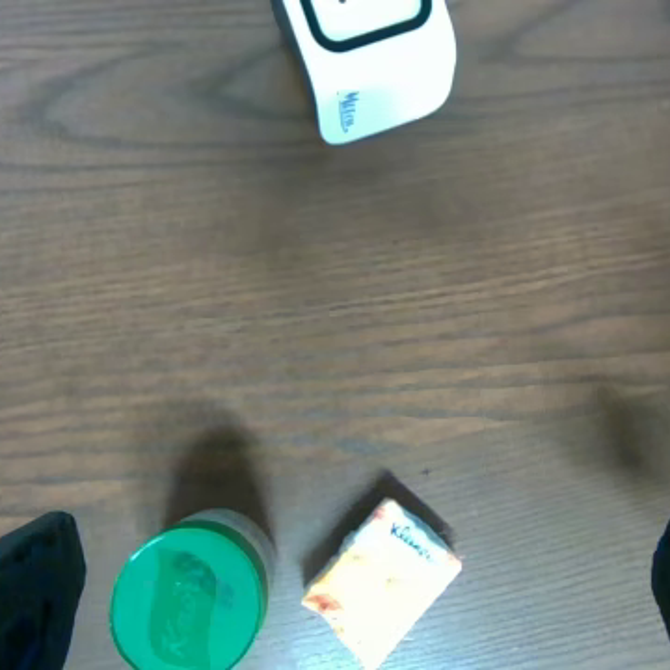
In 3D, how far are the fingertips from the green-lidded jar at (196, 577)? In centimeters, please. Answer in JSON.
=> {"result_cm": 19.2}
